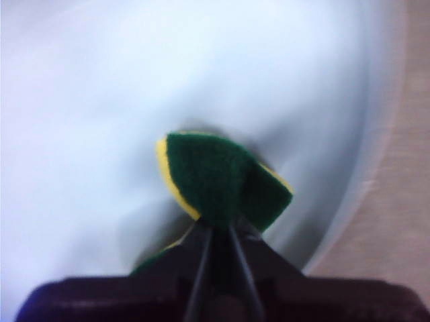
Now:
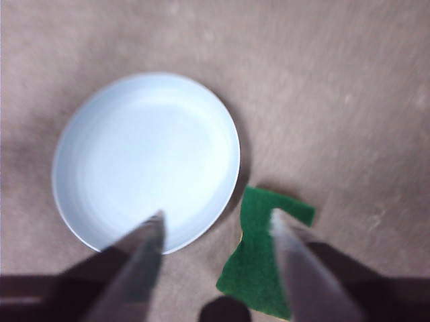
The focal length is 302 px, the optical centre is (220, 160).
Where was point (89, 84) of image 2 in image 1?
out of view
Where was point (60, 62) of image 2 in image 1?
out of view
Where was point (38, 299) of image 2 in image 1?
on the gripper
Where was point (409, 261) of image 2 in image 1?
[387, 226]
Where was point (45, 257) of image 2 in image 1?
out of view
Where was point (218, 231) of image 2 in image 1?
hidden
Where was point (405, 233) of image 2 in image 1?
[387, 200]
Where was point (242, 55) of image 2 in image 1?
out of view
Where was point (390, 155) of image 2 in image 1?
[383, 126]
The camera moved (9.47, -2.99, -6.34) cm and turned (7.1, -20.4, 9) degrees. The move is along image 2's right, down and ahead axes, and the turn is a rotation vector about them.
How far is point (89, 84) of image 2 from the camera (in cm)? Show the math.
Same point in image 1: out of view, so can't triangulate
Estimated depth ≈ 38.2 cm
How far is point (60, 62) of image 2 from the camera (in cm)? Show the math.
Same point in image 1: out of view, so can't triangulate
Estimated depth ≈ 39.9 cm
